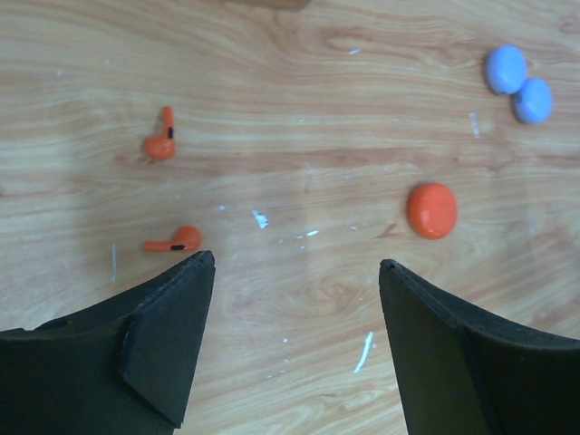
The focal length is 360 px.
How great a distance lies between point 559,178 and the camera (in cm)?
43.4

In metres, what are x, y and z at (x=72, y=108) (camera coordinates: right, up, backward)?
(-0.122, 0.062, -0.192)

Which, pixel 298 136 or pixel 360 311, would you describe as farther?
pixel 360 311

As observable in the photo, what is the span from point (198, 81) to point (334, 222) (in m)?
0.14

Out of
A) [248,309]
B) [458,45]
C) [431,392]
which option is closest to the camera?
[431,392]

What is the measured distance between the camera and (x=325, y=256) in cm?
26.7

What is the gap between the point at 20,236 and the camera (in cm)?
17.9

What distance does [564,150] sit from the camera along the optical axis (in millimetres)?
441

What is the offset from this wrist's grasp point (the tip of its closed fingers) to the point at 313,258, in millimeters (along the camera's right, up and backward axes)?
(14, -10, -112)

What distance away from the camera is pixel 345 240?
0.28m

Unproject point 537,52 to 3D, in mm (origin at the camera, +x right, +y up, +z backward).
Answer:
(290, 202, -418)

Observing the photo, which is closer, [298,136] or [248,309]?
[248,309]

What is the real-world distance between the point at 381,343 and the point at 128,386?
0.25 m

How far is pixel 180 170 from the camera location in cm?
21.8

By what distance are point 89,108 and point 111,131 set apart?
0.053ft

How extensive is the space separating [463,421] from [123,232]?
0.621 ft

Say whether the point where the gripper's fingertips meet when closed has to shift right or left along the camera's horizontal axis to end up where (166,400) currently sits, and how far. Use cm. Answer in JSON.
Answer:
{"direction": "left", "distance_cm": 3.6}

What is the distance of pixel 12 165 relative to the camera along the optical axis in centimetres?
17.9

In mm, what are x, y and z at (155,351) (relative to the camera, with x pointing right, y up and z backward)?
(-37, -34, -93)

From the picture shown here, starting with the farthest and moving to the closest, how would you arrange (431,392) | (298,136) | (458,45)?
(458,45) > (298,136) > (431,392)

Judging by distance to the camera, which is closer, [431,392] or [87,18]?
[431,392]

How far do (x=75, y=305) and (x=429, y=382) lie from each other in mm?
183

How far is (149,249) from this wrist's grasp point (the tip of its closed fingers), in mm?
100

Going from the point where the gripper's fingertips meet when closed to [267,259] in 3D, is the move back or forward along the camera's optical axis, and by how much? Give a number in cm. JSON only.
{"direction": "forward", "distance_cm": 9.5}

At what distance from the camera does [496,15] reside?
0.38 m

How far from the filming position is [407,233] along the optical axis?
12.10 inches

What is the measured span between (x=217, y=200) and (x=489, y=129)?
0.30 m
